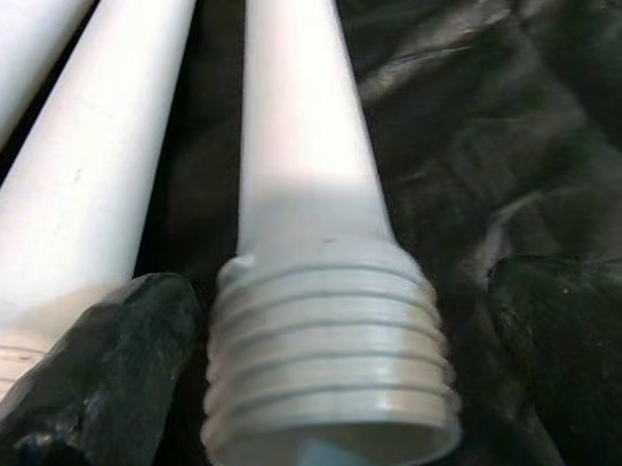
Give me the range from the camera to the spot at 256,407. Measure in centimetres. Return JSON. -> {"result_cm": 7}
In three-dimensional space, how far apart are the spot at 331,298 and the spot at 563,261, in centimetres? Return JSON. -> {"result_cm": 4}
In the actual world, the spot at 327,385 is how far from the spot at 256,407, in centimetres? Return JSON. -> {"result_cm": 1}
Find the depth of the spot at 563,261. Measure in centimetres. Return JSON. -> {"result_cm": 9}
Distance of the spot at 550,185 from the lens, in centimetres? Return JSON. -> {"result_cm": 14}
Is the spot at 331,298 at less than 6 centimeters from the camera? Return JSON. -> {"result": false}
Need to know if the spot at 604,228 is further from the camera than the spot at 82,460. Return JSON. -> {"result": true}
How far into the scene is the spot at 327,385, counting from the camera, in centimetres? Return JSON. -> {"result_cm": 8}
